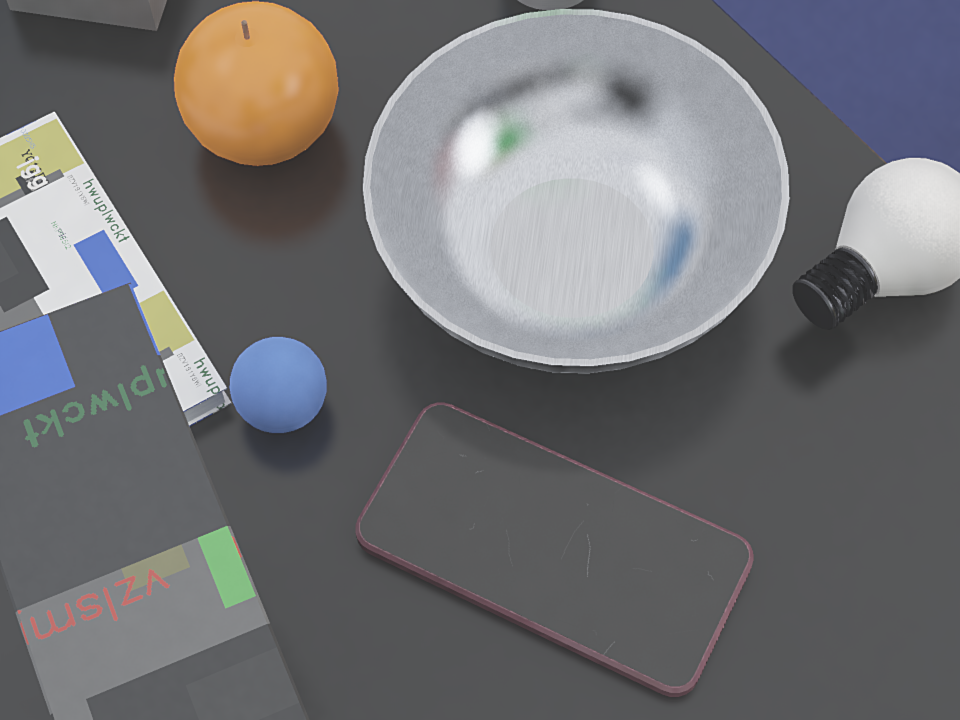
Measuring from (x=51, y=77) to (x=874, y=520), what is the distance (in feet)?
1.398

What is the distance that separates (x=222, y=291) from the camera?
0.811 m

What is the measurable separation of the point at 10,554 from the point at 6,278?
0.965 ft

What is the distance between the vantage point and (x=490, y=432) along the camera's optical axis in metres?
0.768

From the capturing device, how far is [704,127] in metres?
0.811

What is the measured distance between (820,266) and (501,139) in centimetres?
15.6

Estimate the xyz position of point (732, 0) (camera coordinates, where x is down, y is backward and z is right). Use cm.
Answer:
(-37.6, -194.3, 26.4)

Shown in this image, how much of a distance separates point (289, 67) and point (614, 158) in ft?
0.496

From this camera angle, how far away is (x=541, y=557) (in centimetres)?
74.2

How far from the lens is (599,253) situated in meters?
0.813

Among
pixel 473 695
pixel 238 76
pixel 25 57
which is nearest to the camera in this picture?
pixel 473 695

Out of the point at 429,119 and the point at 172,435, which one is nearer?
the point at 172,435

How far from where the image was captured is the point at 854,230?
2.531 feet

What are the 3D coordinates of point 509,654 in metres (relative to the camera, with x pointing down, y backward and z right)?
(0.116, -0.732, 0.012)

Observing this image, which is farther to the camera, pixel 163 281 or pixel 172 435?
pixel 163 281

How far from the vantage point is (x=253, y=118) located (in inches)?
31.20

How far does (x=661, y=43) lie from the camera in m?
0.806

